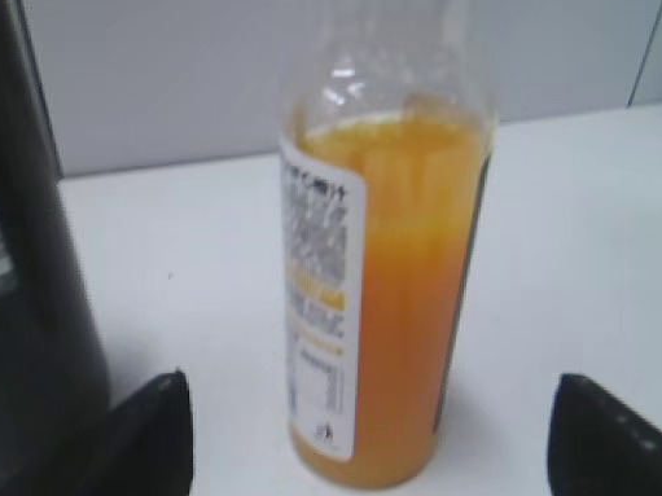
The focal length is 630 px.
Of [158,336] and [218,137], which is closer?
[158,336]

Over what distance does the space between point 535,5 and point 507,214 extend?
0.156 metres

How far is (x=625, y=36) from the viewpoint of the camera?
1.444ft

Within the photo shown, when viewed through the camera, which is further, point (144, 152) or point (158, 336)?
point (144, 152)

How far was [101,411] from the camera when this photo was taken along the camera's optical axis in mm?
217

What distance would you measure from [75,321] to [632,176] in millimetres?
339

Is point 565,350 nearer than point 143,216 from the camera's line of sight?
Yes

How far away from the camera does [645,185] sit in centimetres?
38.5

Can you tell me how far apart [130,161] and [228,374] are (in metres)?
0.180

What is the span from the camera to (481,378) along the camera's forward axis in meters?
0.245

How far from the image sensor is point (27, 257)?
165 mm

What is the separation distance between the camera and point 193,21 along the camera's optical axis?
34.7 centimetres

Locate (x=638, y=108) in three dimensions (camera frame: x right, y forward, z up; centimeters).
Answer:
(23.7, 48.5, 10.8)

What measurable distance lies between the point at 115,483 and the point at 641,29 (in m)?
0.468

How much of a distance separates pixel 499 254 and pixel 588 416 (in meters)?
0.220

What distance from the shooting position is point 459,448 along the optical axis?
0.219 meters

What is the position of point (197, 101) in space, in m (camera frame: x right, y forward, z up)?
(-0.076, 0.370, 0.084)

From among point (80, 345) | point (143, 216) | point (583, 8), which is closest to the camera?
point (80, 345)

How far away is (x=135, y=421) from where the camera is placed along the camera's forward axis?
3.84 inches

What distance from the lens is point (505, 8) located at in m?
0.405

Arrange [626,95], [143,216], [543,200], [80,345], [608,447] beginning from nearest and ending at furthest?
[608,447] → [80,345] → [143,216] → [543,200] → [626,95]

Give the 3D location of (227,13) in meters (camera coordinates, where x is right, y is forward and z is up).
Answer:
(-0.056, 0.351, 0.127)

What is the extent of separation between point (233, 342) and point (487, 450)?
0.103 metres
